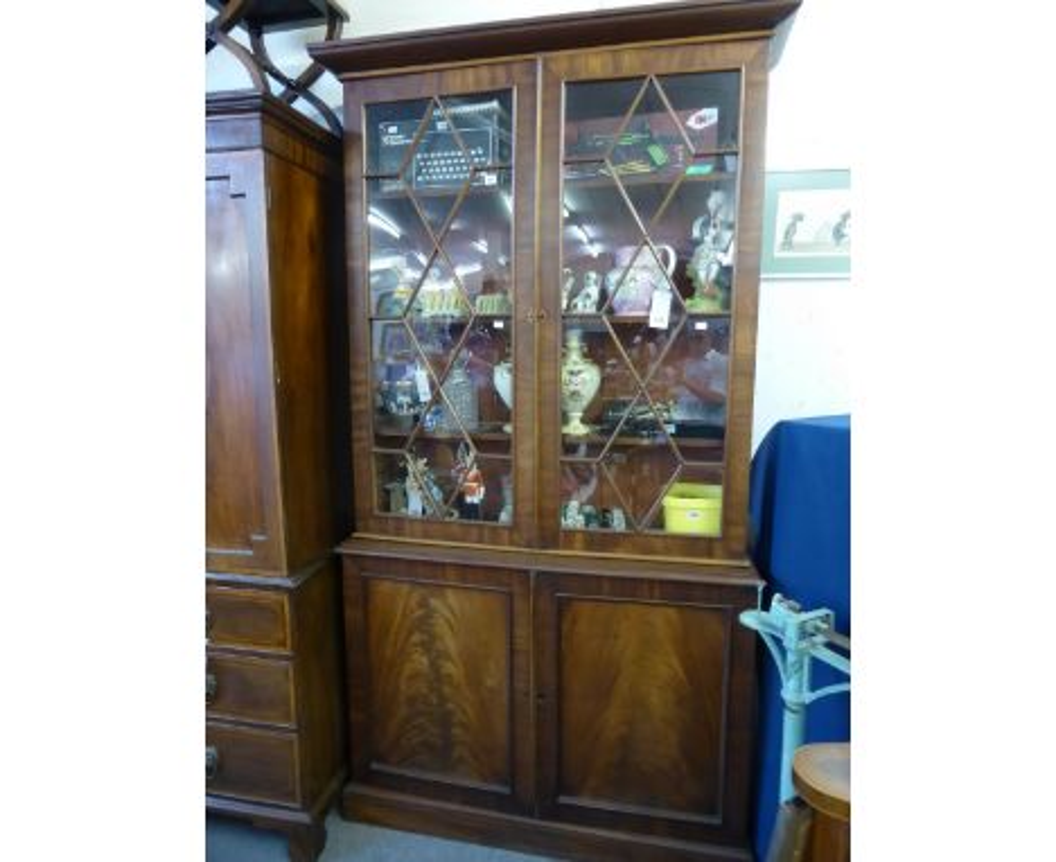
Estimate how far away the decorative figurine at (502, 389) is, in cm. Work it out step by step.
Edges: (505, 356), (506, 432)
Actual size ~ 20.0 cm
Size in pixels = sqrt((506 - 505)**2 + (432 - 356)**2) = 76 px
Focal length ~ 530 px
Distance from the camera = focal length * actual size / size in pixels = 530 * 20.0 / 76 = 139.5 cm
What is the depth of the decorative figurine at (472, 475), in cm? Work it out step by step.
Edges: (468, 443), (466, 519)
Actual size ~ 20.7 cm
Size in pixels = sqrt((468 - 466)**2 + (519 - 443)**2) = 76 px
Distance from the camera = focal length * actual size / size in pixels = 530 * 20.7 / 76 = 144.4 cm
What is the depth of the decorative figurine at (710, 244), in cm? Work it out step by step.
Edges: (718, 189), (704, 312)
Actual size ~ 29.7 cm
Size in pixels = sqrt((718 - 704)**2 + (312 - 189)**2) = 124 px
Distance from the camera = focal length * actual size / size in pixels = 530 * 29.7 / 124 = 126.9 cm
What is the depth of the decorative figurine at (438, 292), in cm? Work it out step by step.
Edges: (416, 297), (466, 297)
Actual size ~ 13.2 cm
Size in pixels = 466 - 416 = 50 px
Distance from the camera = focal length * actual size / size in pixels = 530 * 13.2 / 50 = 139.9 cm
